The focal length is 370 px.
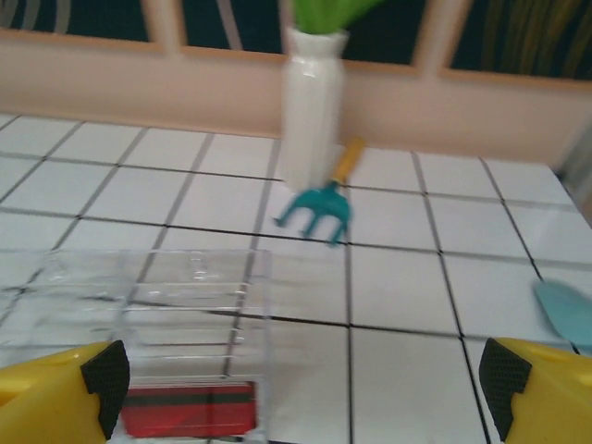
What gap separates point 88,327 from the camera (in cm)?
30.9

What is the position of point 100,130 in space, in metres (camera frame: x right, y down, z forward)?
(-0.286, -0.139, 0.531)

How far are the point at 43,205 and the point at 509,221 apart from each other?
546 mm

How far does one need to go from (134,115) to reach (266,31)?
0.244 metres

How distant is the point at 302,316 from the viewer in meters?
0.328

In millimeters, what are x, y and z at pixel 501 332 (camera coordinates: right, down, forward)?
(186, 96, 326)

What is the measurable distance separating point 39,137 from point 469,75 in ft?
1.958

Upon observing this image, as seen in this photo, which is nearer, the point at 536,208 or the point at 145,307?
the point at 145,307

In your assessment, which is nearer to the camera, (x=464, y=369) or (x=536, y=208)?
(x=464, y=369)

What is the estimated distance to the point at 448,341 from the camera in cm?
31.7

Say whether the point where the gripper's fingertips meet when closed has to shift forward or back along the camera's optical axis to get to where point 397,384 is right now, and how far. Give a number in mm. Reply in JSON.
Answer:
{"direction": "forward", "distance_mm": 195}

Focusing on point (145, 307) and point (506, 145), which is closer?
point (145, 307)

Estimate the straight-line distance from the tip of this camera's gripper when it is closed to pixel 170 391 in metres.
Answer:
0.173

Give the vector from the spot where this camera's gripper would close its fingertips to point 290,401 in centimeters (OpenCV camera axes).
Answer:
(-0.6, 9.8, 18.2)

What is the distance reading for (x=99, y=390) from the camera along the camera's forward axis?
8.2 cm

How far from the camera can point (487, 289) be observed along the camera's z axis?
0.360 meters

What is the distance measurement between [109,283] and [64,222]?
11.1 centimetres

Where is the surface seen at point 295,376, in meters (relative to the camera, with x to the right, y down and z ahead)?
(0.000, 0.120, 0.289)

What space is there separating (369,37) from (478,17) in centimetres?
12.9

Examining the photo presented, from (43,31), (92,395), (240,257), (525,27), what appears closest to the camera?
(92,395)

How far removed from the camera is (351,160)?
477 millimetres

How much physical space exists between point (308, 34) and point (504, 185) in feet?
1.095

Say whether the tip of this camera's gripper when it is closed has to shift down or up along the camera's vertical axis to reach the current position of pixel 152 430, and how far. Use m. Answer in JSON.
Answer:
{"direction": "down", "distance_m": 0.101}

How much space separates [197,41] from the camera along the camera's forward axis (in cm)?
48.3

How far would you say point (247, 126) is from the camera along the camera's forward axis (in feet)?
1.821

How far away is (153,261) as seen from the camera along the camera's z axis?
0.364 meters

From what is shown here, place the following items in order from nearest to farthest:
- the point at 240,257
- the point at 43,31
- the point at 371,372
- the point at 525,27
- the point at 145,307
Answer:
the point at 371,372, the point at 145,307, the point at 240,257, the point at 525,27, the point at 43,31
